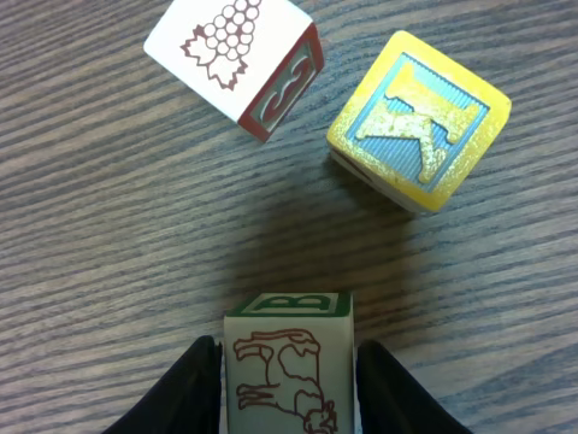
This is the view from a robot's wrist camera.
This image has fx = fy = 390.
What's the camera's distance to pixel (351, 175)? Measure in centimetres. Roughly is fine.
~12 centimetres.

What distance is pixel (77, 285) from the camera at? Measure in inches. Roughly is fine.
~5 inches.

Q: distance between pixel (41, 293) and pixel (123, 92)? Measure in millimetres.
~73 millimetres.

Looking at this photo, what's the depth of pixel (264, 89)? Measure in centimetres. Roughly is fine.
~9 centimetres.

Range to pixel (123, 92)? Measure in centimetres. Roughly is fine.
~13 centimetres.

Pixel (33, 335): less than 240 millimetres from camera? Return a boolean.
True

